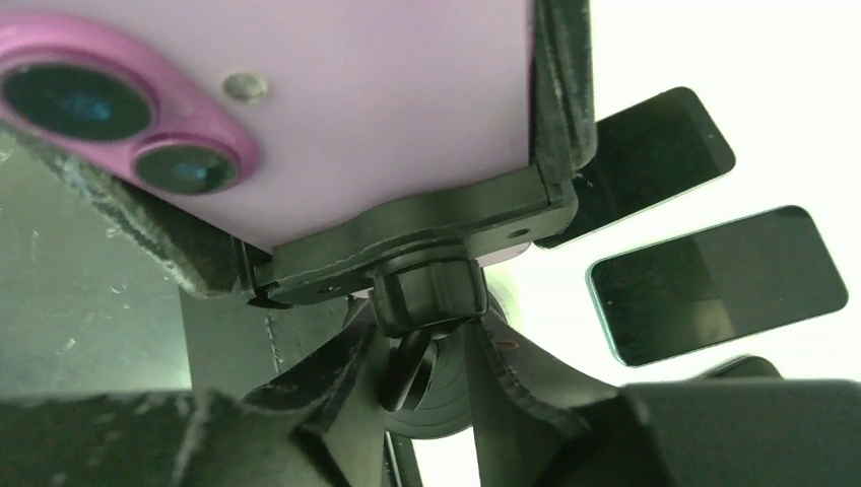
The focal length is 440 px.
The real width of the black phone at <736, 279> is roughly 70 millimeters.
The actual length of the black phone at <736, 279> is close to 148 millimeters.
From where the picture was taken, the black phone at <736, 279> is about 278 millimeters away.
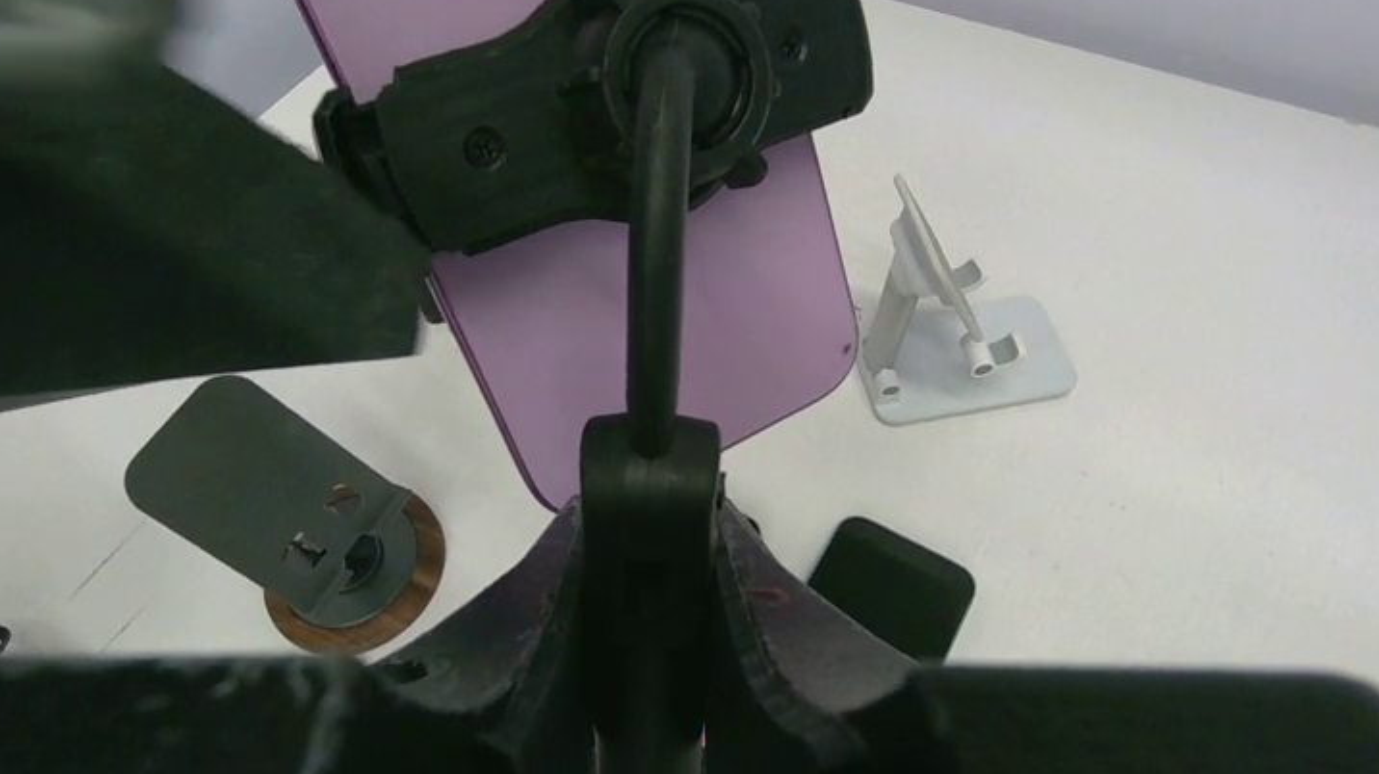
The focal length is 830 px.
The real width of the grey stand at <239, 476> is roughly 67 millimeters.
The actual length of the grey stand at <239, 476> is close to 134 millimeters.
From where the picture was taken, the grey stand at <239, 476> is about 355 millimeters away.
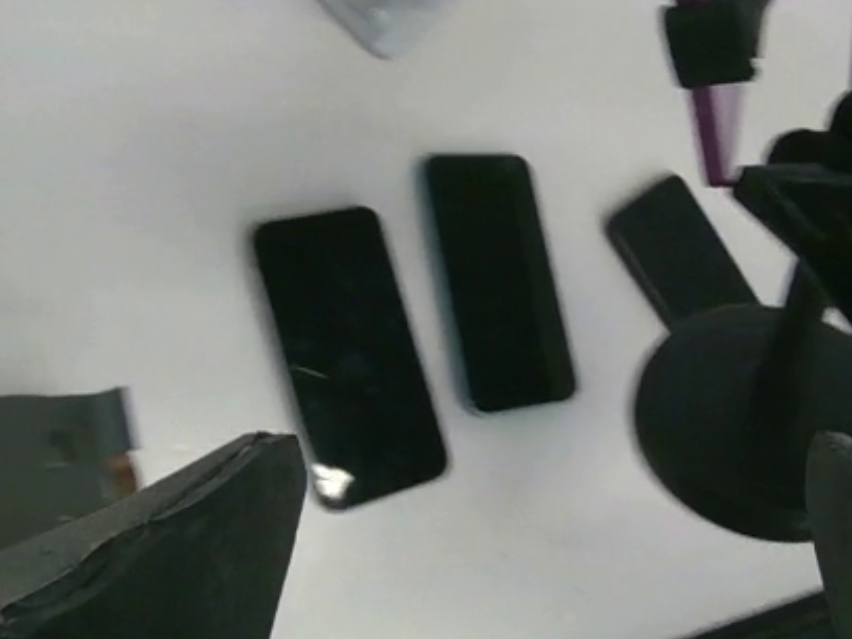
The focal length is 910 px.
From where the picture was taken, the black phone at <366, 408> is about 445 millimeters away.
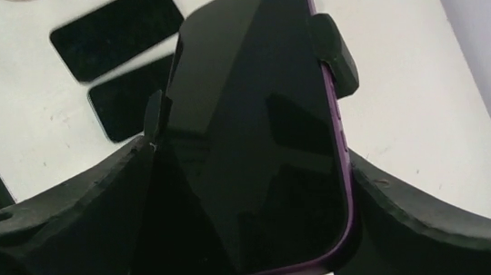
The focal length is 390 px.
From where the picture was taken, the phone at <104, 39> is about 446 millimeters away.
